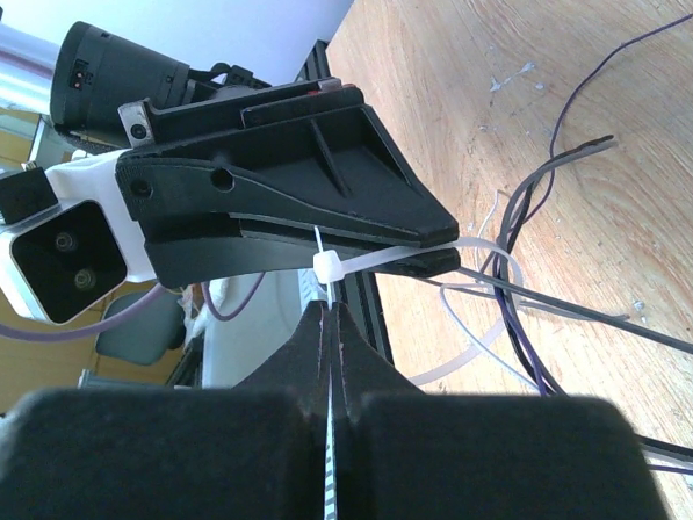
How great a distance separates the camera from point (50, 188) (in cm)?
17.5

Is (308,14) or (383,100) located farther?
(308,14)

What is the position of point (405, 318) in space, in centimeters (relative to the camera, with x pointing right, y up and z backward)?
(4.9, -4.9, -38.1)

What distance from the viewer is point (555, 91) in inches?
11.95

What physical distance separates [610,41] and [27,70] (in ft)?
1.187

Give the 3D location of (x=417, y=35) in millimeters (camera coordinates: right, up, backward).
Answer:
(76, 241, -486)

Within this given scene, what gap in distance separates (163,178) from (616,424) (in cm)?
15.7

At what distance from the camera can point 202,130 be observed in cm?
17.9

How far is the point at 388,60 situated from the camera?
532 mm

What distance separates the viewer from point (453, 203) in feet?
1.203

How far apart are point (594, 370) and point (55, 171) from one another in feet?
0.874

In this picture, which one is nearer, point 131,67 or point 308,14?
point 131,67

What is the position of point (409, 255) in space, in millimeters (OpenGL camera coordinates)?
(18, 1, -135)

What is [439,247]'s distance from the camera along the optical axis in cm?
13.4

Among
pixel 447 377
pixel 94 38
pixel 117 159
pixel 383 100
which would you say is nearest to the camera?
pixel 117 159

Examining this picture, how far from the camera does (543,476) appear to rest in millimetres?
29

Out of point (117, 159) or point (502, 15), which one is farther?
point (502, 15)

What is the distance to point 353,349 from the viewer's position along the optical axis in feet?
0.327

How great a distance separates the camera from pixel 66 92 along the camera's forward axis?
22.0 centimetres

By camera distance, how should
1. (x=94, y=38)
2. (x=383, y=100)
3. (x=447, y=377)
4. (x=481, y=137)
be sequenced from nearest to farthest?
(x=94, y=38) → (x=447, y=377) → (x=481, y=137) → (x=383, y=100)

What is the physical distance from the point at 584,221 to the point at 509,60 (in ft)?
0.523

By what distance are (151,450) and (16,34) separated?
354mm

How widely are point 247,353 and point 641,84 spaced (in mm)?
572
